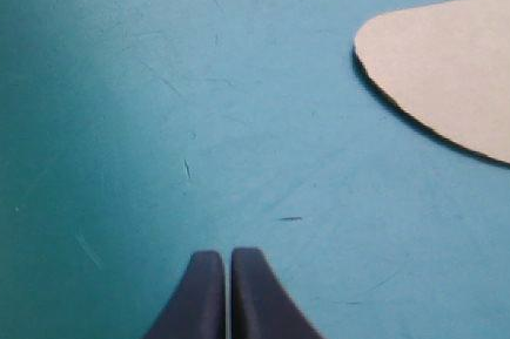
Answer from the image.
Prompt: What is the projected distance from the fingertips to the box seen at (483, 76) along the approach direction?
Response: 0.164 m.

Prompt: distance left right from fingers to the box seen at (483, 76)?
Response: 0.123 m to the right.

